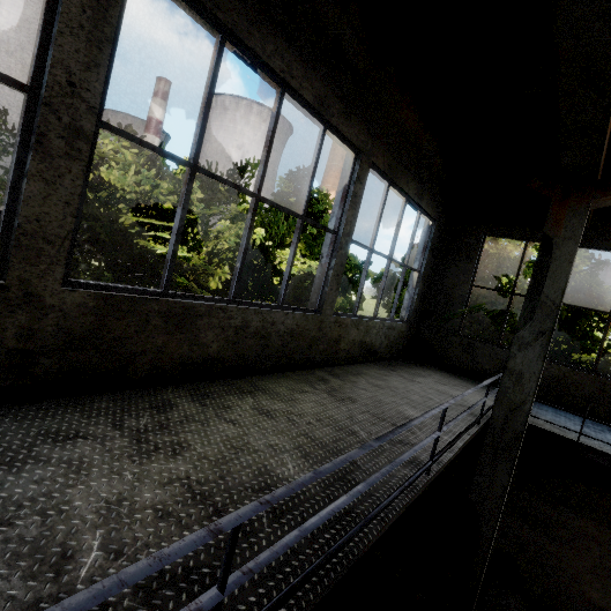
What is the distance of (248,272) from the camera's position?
10183 millimetres

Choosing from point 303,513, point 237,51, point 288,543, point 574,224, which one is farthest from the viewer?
point 574,224

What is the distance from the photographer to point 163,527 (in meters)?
1.99

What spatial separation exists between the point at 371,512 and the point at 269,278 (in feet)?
27.7

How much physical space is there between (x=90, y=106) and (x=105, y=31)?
0.55 m

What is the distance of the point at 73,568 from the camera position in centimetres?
163

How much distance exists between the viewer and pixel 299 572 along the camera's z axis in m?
1.92

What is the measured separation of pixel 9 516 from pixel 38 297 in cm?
155

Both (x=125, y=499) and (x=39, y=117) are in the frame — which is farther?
(x=39, y=117)

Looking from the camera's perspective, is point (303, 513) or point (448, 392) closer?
point (303, 513)

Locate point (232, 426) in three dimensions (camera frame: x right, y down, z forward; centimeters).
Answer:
(-65, 108, 335)

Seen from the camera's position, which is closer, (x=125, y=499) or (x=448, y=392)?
(x=125, y=499)

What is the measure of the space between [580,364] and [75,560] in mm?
14489

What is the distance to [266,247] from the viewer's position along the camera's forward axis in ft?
32.5

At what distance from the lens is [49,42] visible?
2483 millimetres

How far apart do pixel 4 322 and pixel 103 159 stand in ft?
26.8

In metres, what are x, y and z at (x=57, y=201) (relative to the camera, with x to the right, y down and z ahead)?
(-1.82, -0.76, 2.70)

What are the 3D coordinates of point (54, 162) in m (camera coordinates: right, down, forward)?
(-1.79, -1.03, 2.63)

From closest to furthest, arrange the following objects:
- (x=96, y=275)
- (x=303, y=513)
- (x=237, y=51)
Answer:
(x=303, y=513) < (x=237, y=51) < (x=96, y=275)

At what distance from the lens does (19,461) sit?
2.21m

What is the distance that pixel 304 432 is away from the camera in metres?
3.60

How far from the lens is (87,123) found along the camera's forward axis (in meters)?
2.72

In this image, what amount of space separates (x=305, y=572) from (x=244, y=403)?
229cm
